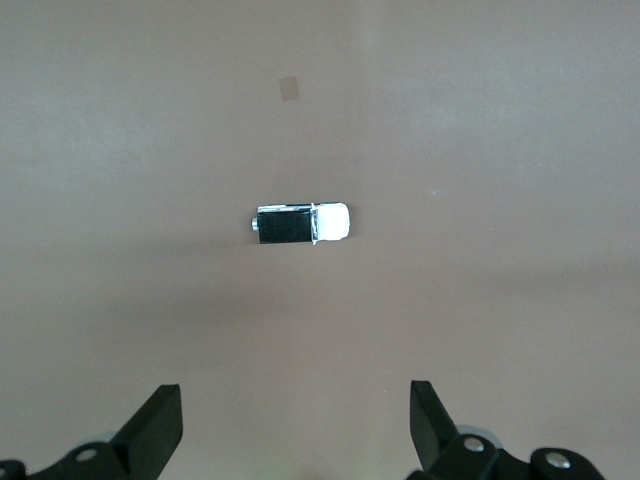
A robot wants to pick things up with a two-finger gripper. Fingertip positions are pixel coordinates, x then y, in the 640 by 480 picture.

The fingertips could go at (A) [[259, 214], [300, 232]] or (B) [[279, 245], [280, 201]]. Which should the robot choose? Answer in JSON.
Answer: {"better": "B", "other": "finger_hits_object"}

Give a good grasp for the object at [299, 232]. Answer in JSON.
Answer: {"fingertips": [[302, 197], [306, 246]]}

